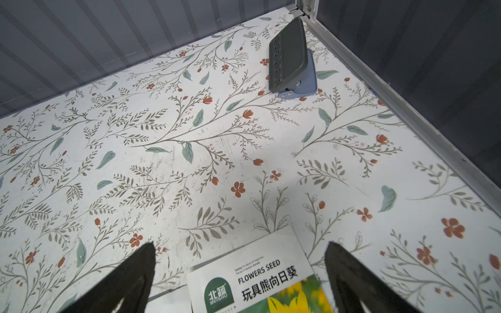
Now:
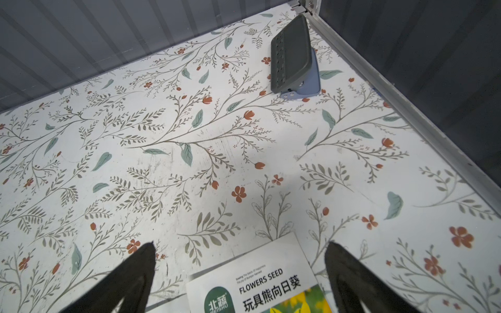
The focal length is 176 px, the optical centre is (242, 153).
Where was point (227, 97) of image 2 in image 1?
[226, 97]
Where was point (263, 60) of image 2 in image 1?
[262, 62]
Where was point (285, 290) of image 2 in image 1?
[282, 280]
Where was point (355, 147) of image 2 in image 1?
[350, 143]
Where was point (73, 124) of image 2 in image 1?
[78, 125]
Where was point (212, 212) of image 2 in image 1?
[212, 207]
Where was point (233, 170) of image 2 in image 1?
[233, 166]
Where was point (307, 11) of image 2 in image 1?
[304, 14]
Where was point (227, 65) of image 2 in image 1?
[227, 66]
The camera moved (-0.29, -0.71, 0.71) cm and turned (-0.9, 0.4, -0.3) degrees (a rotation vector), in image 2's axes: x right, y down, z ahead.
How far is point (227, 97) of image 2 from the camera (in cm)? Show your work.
Match in image 1: (226, 97)
Lens distortion: small
Corrected for the turn = (226, 97) rotated by (0.9, -0.4, 0.3) degrees = (225, 94)
Shift in y = 94 - 97 = -3 px, too small to triangulate
Depth by eye ~ 27.0 cm
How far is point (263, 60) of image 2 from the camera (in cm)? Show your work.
Match in image 1: (262, 62)
Lens distortion: small, but non-square pixels can throw off triangulation
Depth by eye ~ 29.6 cm
